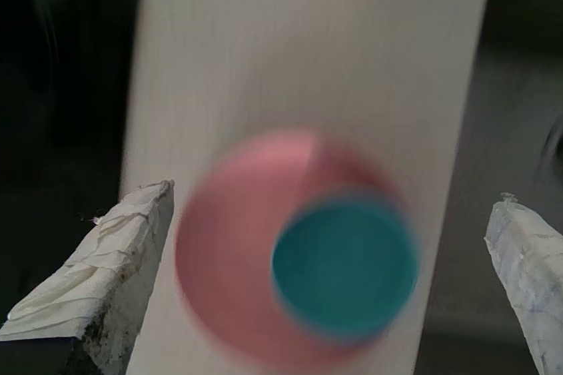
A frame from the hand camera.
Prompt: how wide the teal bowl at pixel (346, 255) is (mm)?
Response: 121 mm

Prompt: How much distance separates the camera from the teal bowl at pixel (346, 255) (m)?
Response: 0.364 m

